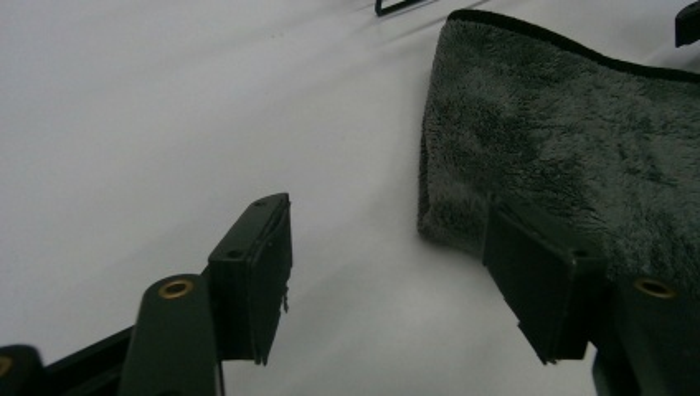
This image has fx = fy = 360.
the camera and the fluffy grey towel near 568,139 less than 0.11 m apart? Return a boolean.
False
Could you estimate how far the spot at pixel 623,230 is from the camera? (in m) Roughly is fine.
Approximately 0.16 m
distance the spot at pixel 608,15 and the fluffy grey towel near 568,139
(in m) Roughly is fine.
Approximately 0.19 m
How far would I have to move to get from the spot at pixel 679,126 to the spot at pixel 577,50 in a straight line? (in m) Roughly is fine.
Approximately 0.07 m
